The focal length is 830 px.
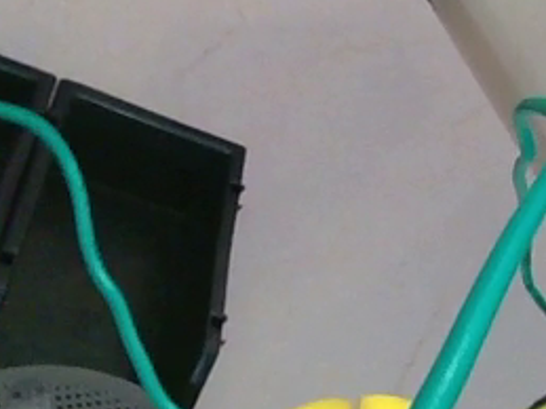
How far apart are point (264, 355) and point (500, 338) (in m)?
0.211

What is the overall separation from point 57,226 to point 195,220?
8.5 centimetres

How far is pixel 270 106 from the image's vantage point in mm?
666

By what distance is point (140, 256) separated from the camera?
0.540 metres

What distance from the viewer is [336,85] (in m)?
0.715

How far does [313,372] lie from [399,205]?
0.177 m

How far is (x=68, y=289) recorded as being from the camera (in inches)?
19.98

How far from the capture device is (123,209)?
552 mm

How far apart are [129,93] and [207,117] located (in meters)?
0.061

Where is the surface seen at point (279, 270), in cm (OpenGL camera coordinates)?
(0.5, -4.5, -58.7)

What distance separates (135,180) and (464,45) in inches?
19.52

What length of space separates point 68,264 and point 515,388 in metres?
0.345

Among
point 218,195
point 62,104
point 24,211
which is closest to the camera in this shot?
point 24,211

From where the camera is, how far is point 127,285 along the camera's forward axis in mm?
526

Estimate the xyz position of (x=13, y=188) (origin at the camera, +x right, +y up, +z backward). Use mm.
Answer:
(-133, 9, -439)

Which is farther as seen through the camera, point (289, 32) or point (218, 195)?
point (289, 32)

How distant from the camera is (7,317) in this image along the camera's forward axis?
483 millimetres

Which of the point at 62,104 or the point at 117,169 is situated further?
the point at 117,169

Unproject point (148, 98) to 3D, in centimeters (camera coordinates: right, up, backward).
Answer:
(-9.0, 7.9, -61.2)

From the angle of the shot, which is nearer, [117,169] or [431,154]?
[117,169]

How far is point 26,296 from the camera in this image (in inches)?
19.45

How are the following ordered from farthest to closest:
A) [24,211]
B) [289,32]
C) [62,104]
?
[289,32], [62,104], [24,211]

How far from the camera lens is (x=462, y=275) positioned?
0.669m
